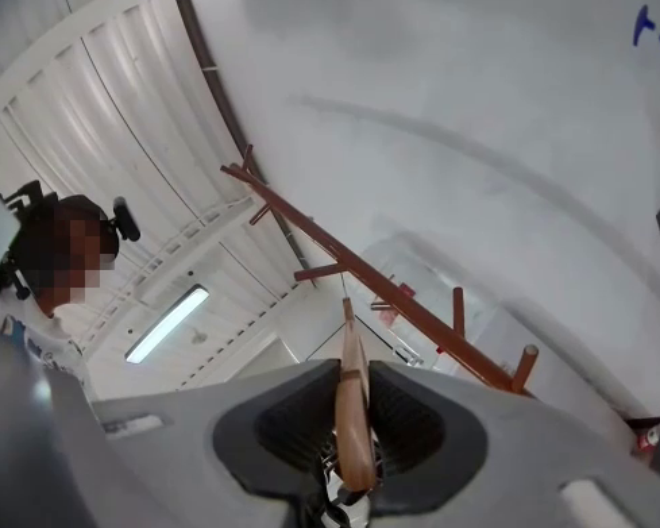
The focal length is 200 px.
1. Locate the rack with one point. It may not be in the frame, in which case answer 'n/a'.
(367, 277)
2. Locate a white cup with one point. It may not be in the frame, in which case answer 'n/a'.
n/a
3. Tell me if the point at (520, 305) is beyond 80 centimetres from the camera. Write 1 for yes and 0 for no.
0
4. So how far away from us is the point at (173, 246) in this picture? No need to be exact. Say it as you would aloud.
one hundred seventy-two centimetres
